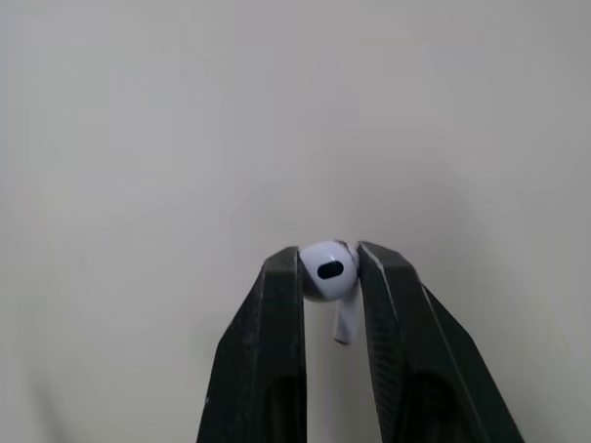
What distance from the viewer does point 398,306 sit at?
6.9 centimetres

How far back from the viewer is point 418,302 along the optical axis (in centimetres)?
7.0

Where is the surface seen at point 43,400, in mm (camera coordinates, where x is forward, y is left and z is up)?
(120, 79, -56)

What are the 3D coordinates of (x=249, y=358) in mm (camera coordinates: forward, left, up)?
(64, 8, -23)

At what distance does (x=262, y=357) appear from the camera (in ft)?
0.206

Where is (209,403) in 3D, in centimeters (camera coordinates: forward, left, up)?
(5.9, 1.3, -2.8)

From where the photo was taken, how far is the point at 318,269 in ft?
0.303

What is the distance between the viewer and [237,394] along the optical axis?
59mm

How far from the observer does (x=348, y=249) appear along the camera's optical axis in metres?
0.094

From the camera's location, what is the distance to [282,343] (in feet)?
0.213

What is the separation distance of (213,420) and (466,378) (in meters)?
0.040

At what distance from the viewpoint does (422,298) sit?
2.81 inches

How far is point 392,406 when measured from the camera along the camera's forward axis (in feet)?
0.218
